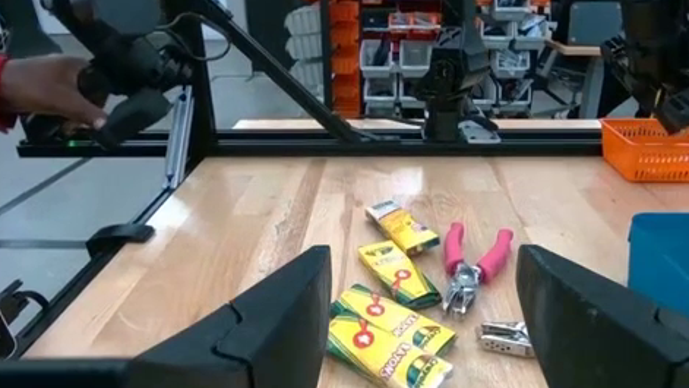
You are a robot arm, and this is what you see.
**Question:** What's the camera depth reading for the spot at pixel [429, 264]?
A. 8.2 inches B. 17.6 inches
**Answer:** B

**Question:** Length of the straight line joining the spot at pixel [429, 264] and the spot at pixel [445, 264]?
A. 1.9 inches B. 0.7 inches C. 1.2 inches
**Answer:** B

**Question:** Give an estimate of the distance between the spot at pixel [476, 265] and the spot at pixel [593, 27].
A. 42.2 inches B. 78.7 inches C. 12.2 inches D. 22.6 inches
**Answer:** B

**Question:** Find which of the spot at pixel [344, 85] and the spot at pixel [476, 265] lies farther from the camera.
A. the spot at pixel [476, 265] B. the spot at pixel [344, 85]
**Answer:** B

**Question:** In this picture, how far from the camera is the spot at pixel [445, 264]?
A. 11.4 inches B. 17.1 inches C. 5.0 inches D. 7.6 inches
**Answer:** B

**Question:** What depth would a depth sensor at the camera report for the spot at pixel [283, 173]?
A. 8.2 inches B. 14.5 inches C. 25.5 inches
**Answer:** C

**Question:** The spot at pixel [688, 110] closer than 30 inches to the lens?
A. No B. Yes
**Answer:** B

